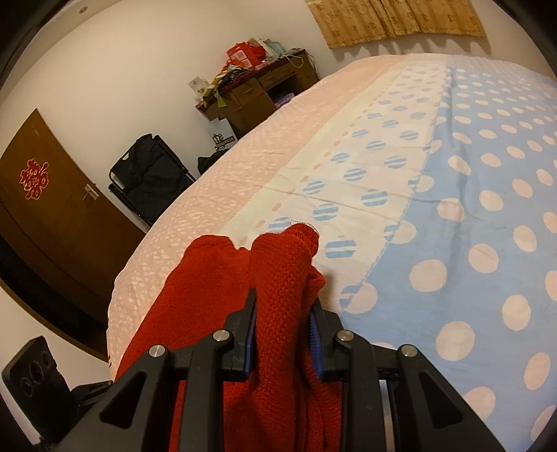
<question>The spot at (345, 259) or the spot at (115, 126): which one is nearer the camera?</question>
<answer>Measured from the camera, the closer of the spot at (345, 259) and the spot at (115, 126) is the spot at (345, 259).</answer>
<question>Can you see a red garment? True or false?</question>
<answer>true</answer>
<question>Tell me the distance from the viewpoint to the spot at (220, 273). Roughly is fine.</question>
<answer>The image puts the spot at (220, 273) at a depth of 0.17 m.</answer>
